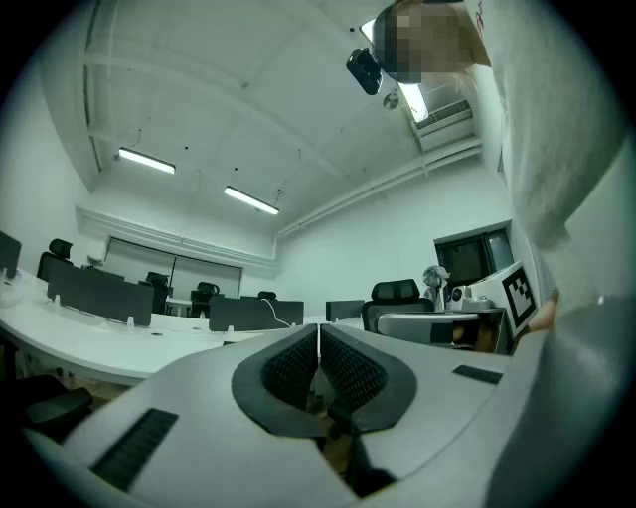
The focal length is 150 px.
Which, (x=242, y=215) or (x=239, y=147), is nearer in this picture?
(x=239, y=147)

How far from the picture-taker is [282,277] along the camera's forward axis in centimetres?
424.2

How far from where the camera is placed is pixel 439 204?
188.2 centimetres

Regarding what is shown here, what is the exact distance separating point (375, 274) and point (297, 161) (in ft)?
8.29

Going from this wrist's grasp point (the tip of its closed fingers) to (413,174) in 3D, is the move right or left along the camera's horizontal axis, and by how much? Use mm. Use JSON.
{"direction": "right", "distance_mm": 1561}

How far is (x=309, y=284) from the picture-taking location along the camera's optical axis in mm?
3443

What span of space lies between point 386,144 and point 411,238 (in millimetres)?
1713

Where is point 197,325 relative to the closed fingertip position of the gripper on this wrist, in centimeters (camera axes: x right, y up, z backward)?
(-92.9, -51.9, -81.2)

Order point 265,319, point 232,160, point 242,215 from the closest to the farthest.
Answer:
1. point 265,319
2. point 232,160
3. point 242,215

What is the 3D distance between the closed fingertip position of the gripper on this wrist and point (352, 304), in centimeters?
193.4

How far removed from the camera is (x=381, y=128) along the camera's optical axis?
1899mm

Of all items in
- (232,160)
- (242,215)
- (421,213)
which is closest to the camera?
(421,213)

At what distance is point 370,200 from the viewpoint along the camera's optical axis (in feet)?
9.34

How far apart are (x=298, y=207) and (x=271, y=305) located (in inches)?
126.99

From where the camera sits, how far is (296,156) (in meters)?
2.50

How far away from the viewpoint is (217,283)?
3524 mm

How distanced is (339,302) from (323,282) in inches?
56.89

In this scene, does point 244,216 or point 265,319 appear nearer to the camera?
point 265,319

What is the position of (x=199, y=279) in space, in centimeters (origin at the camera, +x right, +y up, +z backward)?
(-294.5, -67.6, -322.2)

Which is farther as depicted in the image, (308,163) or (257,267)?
(257,267)

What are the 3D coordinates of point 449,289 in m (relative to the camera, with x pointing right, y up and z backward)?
(1.985, -0.543, -1.762)

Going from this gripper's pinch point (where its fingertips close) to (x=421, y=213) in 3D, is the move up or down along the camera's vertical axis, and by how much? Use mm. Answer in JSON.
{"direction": "up", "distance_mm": 678}

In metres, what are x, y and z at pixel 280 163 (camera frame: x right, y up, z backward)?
(-0.681, 1.752, -2.640)

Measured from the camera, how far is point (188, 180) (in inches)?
101.17

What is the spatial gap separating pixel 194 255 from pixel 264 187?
245.3 centimetres

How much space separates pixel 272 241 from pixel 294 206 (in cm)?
138.8

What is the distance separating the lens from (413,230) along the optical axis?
6.993 ft
